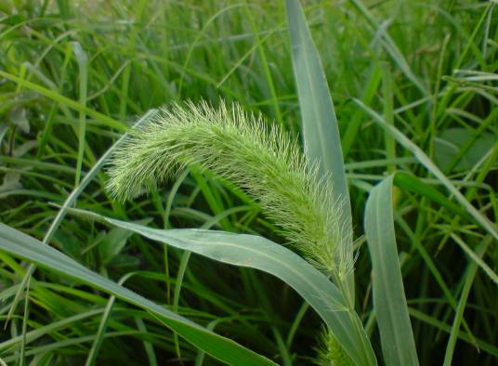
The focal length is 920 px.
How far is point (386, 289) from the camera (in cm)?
33.1
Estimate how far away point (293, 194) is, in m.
0.300
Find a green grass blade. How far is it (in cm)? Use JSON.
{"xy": [72, 201], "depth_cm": 35.9}
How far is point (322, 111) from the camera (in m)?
0.369
